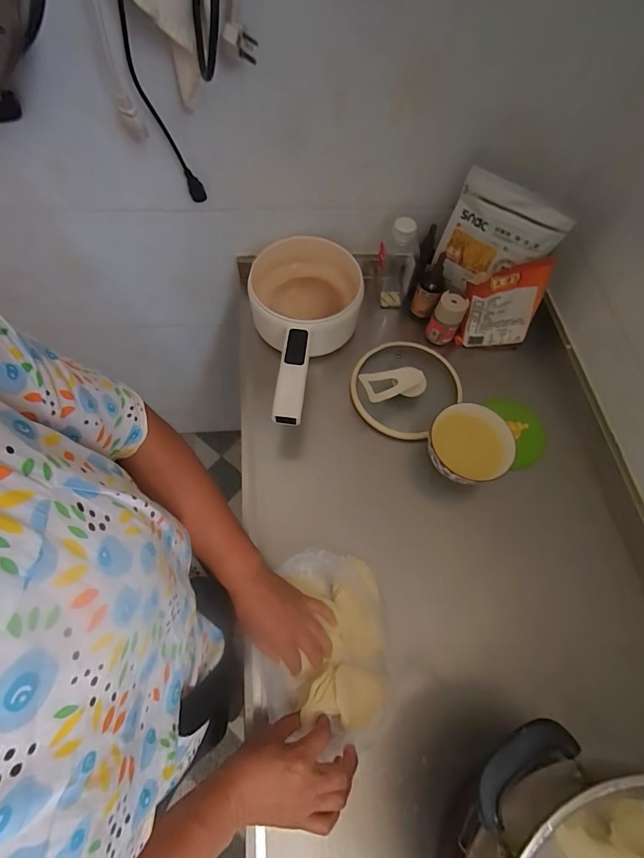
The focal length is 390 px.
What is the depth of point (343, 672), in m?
0.48
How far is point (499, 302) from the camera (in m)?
0.67
